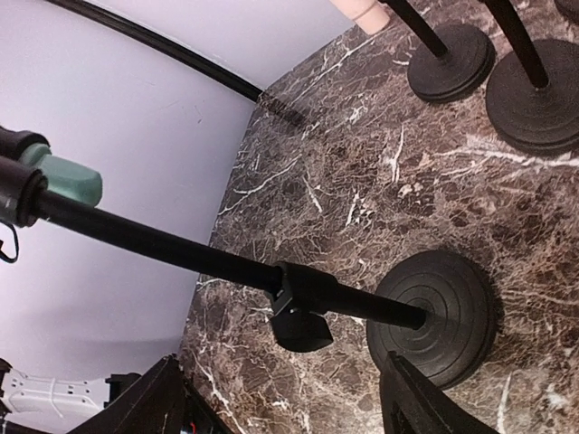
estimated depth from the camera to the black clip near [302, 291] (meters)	0.13
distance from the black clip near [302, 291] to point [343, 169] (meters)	0.27
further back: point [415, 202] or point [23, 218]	point [415, 202]
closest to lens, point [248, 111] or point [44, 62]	point [44, 62]
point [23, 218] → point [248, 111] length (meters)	0.79
